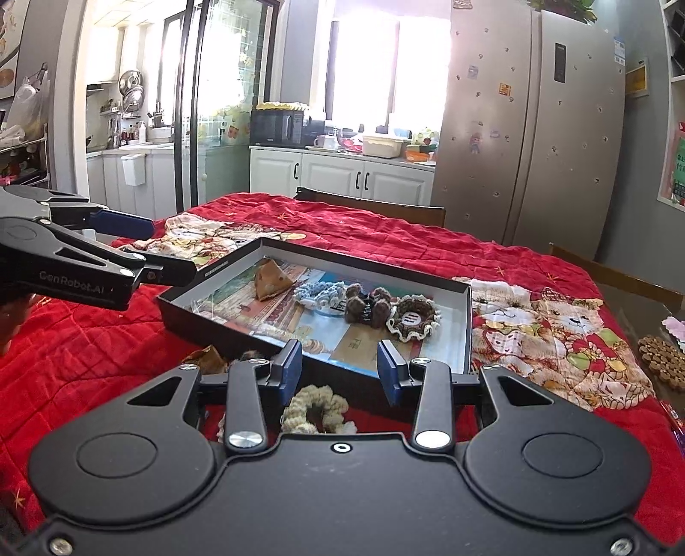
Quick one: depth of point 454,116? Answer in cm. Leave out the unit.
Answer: 128
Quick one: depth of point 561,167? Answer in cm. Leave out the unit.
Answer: 115
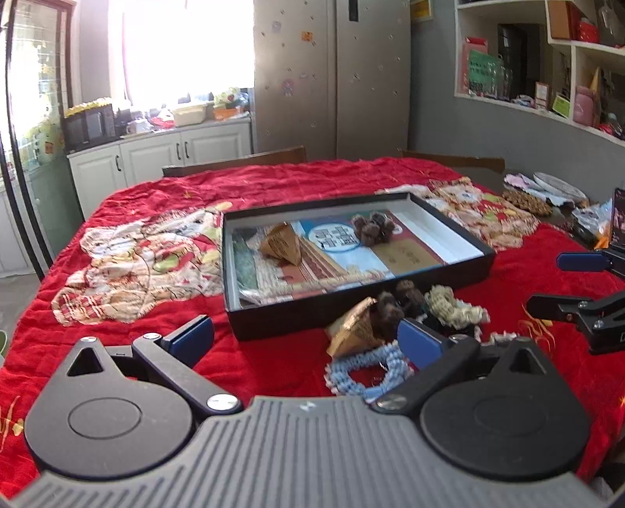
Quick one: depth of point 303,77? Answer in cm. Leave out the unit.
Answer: 133
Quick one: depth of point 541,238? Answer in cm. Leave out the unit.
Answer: 42
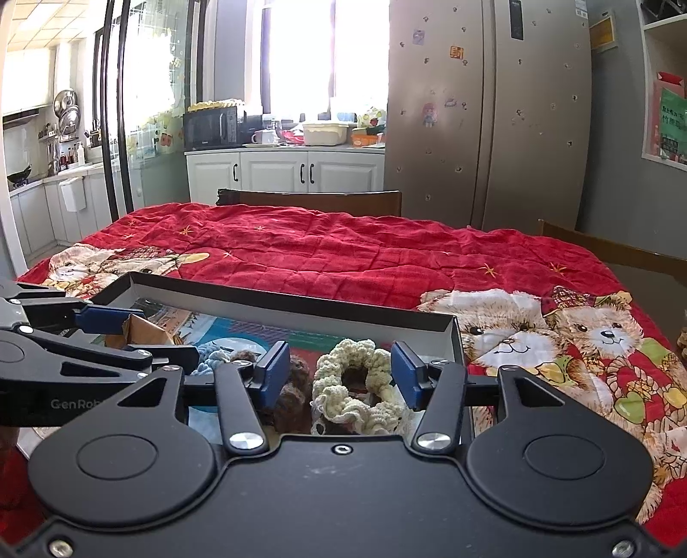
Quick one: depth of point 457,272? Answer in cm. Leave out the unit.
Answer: 37
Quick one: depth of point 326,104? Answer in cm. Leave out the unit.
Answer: 198
